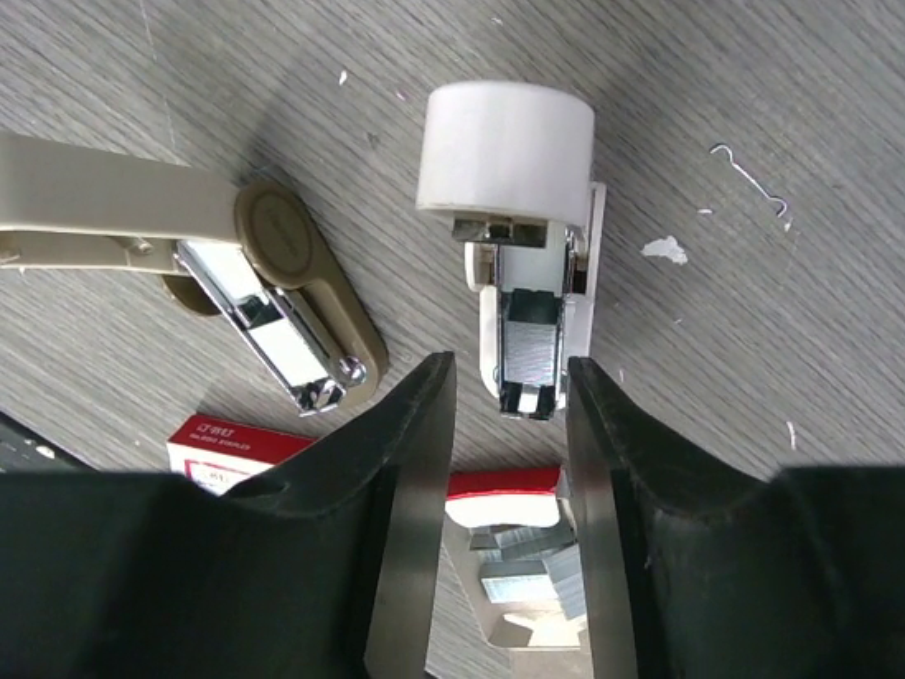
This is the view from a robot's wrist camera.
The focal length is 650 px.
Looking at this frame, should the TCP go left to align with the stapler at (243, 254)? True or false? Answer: true
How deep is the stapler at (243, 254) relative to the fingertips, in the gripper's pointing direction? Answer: 1.4 cm
